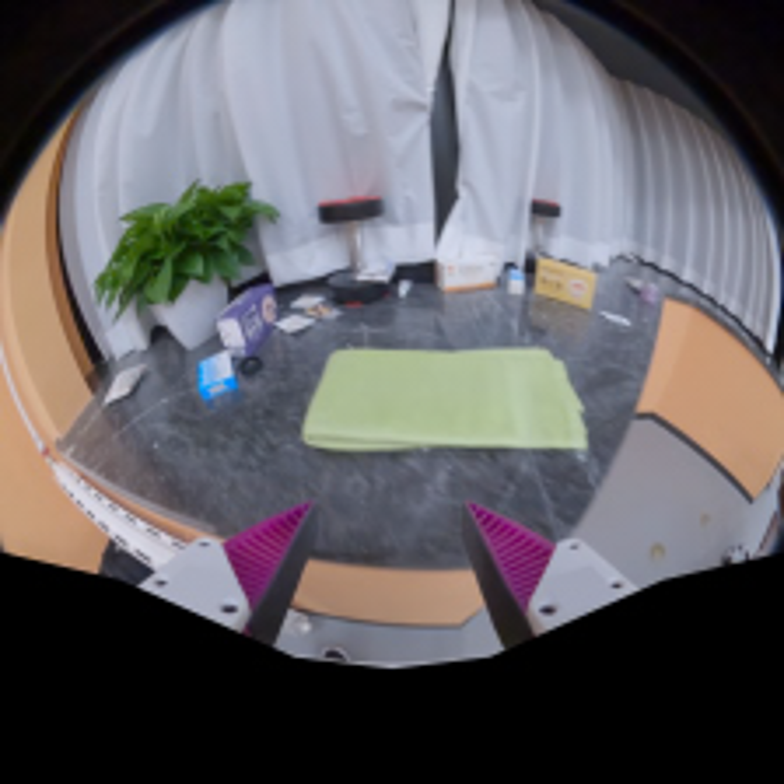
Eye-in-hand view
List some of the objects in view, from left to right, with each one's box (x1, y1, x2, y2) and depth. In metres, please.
green potted plant: [94, 182, 280, 350]; 0.466 m
blue small box: [196, 350, 238, 399]; 0.494 m
purple box: [217, 284, 276, 357]; 0.565 m
black round object: [238, 357, 262, 378]; 0.549 m
white small packet: [276, 315, 315, 332]; 0.680 m
green folded towel: [304, 350, 588, 452]; 0.432 m
black round object: [318, 196, 382, 224]; 0.603 m
stool: [318, 196, 388, 304]; 0.717 m
black round object: [329, 270, 388, 304]; 0.719 m
white orange box: [438, 262, 500, 290]; 0.774 m
black round object: [532, 200, 560, 217]; 0.771 m
stool: [532, 200, 564, 262]; 0.771 m
yellow box: [536, 259, 595, 308]; 0.707 m

